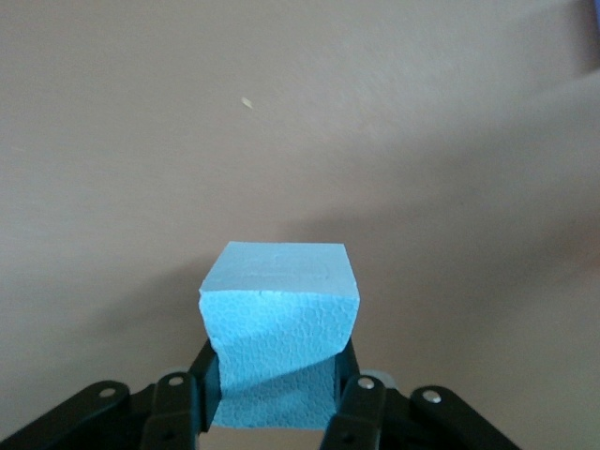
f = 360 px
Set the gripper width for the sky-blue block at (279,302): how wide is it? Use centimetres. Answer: 5.2
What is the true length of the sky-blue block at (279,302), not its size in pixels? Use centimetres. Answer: 7.7
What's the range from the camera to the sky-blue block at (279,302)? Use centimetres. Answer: 12.8
